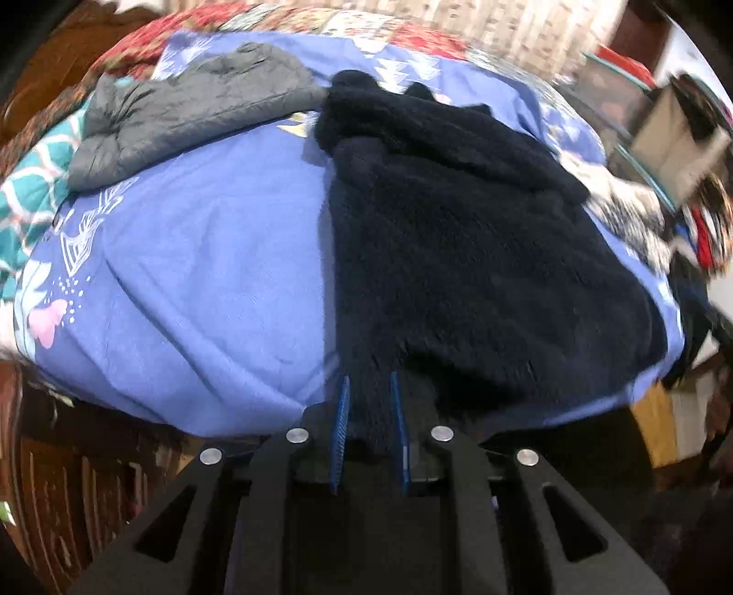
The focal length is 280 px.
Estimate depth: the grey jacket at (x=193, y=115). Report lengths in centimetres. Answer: 28.2 cm, roughly.
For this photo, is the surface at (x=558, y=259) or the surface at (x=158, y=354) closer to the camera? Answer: The surface at (x=158, y=354) is nearer.
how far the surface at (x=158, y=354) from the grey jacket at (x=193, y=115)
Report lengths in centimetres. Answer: Looks like 35.8 cm.
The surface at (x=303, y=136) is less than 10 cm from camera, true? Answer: no
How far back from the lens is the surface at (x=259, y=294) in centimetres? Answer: About 21.1 cm from the camera.
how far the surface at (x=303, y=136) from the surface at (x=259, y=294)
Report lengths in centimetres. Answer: Around 30.2 cm, point to point.
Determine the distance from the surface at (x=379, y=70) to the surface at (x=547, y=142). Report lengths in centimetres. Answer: roughly 51.6 cm
